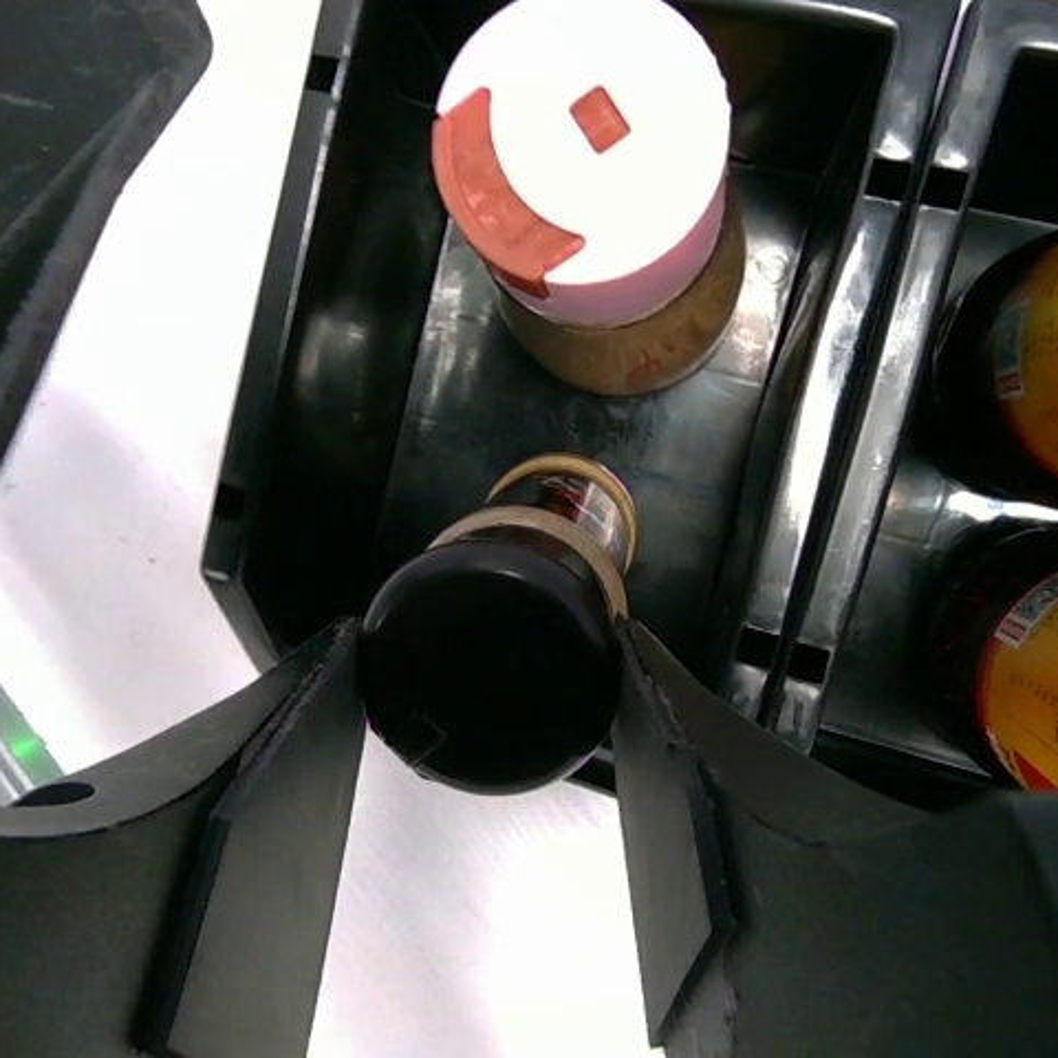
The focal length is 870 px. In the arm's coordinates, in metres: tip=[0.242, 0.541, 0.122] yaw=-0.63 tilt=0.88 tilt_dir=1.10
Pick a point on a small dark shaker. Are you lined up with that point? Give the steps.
Small dark shaker: pixel (490, 668)
Where the gripper would land if lowered straight down: (490, 638)
Offset right in the picture ≈ 0.005 m
Offset up in the picture ≈ -0.001 m
Picture right, in the arm's axes = (cos(yaw), sin(yaw)) = (cos(-0.63), sin(-0.63)) = (0.808, -0.589)
Picture up, in the arm's axes = (-sin(yaw), cos(yaw)) = (0.589, 0.808)
Move = offset right * picture right + offset up * picture up = 0.005 * (0.808, -0.589) + (-0.001) * (0.589, 0.808) = (0.003, -0.004) m
New position = tip + move = (0.242, 0.541) + (0.003, -0.004) = (0.245, 0.537) m
Length of the move = sqrt(0.003^2 + (-0.004)^2) = 0.005 m
Lined up (within 0.02 m)? 0.005 < 0.02, so yes
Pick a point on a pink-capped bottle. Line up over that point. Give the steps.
Pink-capped bottle: pixel (583, 157)
Where the gripper would land if lowered straight down: (490, 638)
Offset right in the picture ≈ 0.017 m
Offset up in the picture ≈ 0.077 m
Picture right, in the arm's axes = (cos(yaw), sin(yaw)) = (cos(-0.63), sin(-0.63)) = (0.808, -0.589)
Picture up, in the arm's axes = (-sin(yaw), cos(yaw)) = (0.589, 0.808)
Move = offset right * picture right + offset up * picture up = 0.017 * (0.808, -0.589) + 0.077 * (0.589, 0.808) = (0.059, 0.052) m
New position = tip + move = (0.242, 0.541) + (0.059, 0.052) = (0.301, 0.593) m
Length of the move = sqrt(0.059^2 + 0.052^2) = 0.079 m
Lined up before the move (within 0.02 m)? 0.079 >= 0.02, so no
